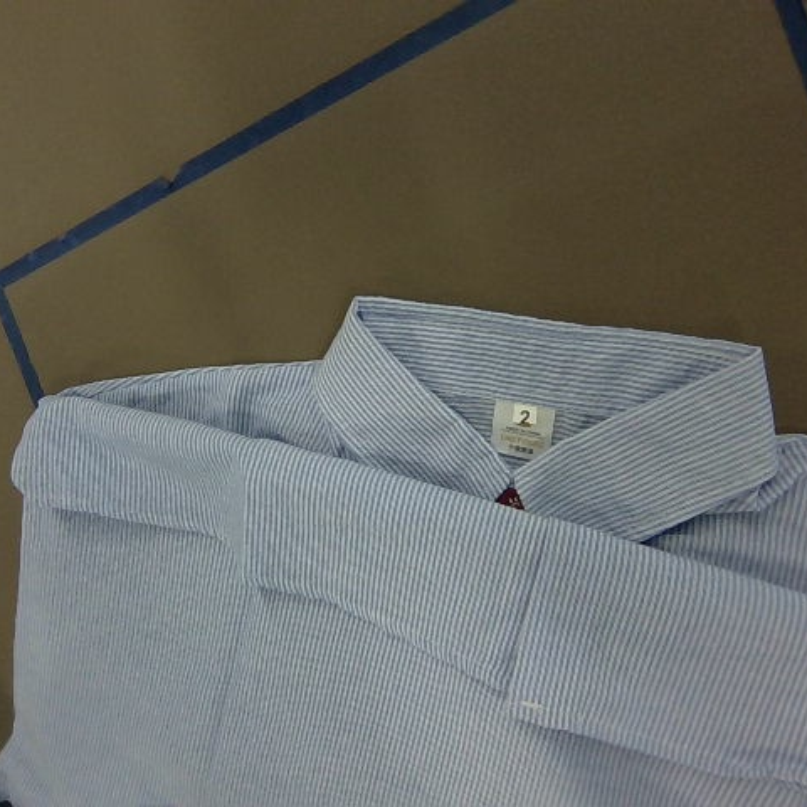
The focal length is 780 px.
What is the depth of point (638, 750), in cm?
32.5
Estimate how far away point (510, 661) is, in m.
0.331
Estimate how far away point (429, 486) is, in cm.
33.9
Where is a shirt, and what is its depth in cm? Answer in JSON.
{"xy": [286, 604], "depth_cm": 37.4}
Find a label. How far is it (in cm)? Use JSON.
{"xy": [522, 429], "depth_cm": 33.0}
